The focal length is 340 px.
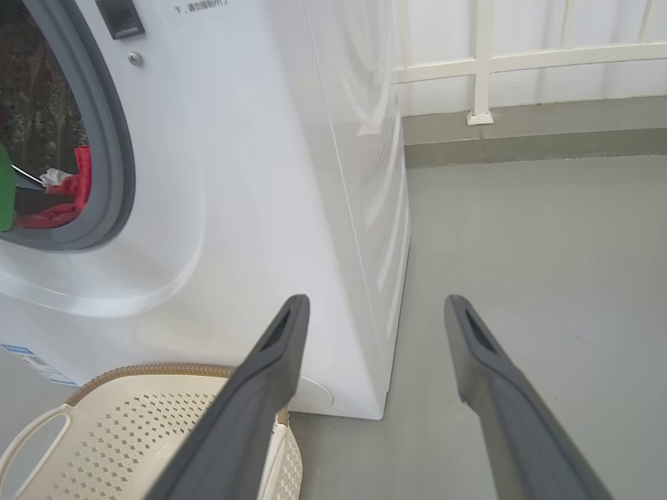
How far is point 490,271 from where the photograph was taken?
625 millimetres

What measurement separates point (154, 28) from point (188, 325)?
0.877 feet

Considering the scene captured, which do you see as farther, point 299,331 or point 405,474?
point 405,474

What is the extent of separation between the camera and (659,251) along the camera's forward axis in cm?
56.7

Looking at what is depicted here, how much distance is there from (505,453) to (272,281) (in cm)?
24.7

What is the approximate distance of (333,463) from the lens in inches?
16.46

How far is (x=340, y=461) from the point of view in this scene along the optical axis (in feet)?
1.373

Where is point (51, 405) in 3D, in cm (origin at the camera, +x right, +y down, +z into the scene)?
(-49.4, 27.1, 60.3)

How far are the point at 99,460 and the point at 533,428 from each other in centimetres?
54.8

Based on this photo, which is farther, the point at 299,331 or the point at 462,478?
the point at 462,478

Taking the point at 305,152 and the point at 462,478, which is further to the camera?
the point at 462,478

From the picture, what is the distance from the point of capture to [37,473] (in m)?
0.364

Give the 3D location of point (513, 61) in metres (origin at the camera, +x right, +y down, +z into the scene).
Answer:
(0.495, -0.521, 0.926)

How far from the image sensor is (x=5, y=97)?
0.532 metres

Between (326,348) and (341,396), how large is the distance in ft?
0.315

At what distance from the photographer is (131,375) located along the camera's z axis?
1.419 ft

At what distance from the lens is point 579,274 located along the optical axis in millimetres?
570
